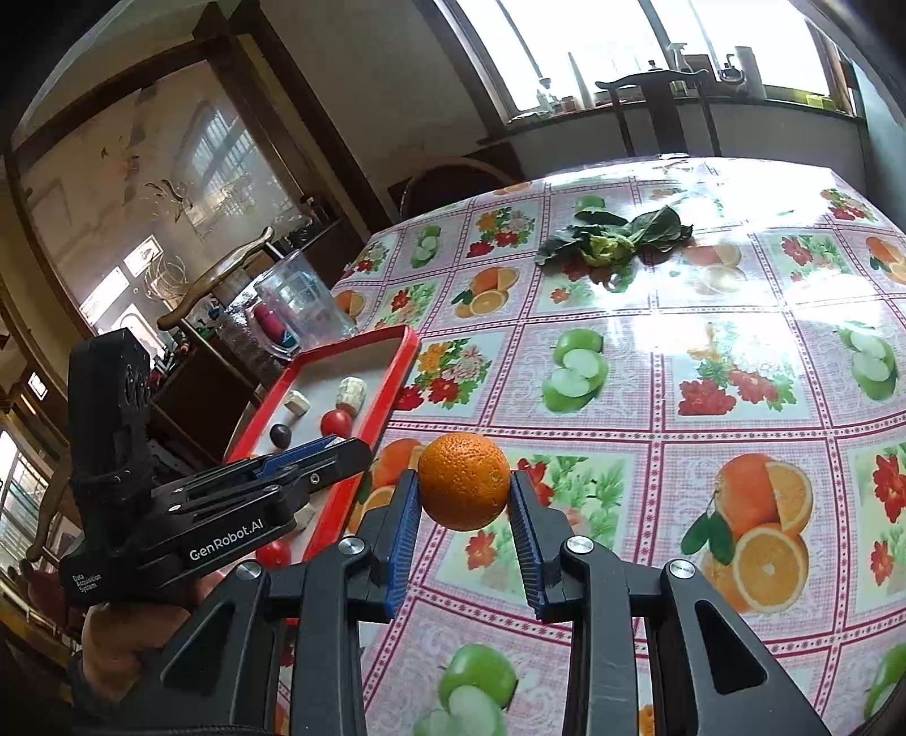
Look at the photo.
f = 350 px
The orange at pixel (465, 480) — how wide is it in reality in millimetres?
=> 30 millimeters
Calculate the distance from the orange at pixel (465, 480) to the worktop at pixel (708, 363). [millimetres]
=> 200 millimeters
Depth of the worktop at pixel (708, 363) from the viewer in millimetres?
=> 200 millimeters
